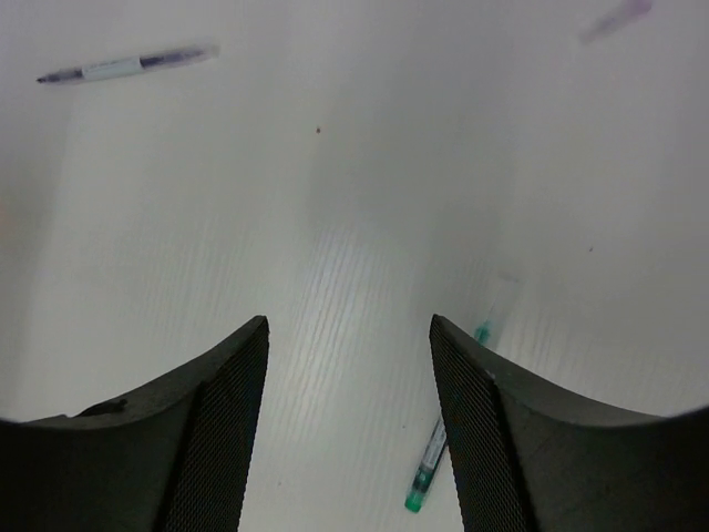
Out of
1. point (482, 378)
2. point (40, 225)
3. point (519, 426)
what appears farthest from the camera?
point (40, 225)

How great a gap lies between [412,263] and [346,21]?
152 mm

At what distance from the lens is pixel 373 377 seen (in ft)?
0.835

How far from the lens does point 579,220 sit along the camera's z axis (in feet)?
0.745

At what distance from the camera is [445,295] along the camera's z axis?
24.4 centimetres

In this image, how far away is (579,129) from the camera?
227 millimetres

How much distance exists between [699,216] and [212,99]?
287 millimetres

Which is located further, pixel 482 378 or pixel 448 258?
pixel 448 258

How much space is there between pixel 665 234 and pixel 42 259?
40.1 centimetres

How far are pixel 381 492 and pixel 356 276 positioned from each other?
0.128 m

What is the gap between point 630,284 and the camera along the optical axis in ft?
0.725

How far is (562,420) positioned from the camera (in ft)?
0.205

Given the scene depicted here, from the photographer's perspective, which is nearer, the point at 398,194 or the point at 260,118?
the point at 398,194

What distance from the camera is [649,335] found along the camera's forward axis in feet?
0.718

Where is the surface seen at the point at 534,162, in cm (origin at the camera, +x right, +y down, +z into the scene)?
(9.8, -5.7, 23.3)

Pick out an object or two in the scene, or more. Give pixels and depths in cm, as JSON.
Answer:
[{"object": "silver-grey pen", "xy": [121, 67], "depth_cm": 29.5}]

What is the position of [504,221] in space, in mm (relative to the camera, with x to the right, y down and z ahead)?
(83, -25, 237)

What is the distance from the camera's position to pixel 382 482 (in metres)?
0.253
